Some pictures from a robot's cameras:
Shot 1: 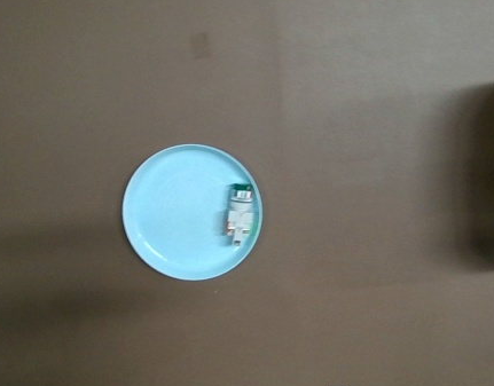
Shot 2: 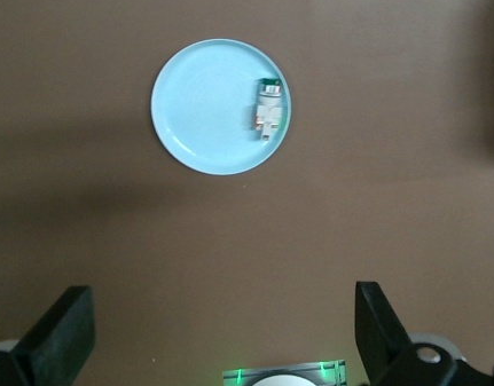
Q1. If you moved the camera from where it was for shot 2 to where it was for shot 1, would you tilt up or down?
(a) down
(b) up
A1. (b)

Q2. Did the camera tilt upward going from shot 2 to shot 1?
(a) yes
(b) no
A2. (a)

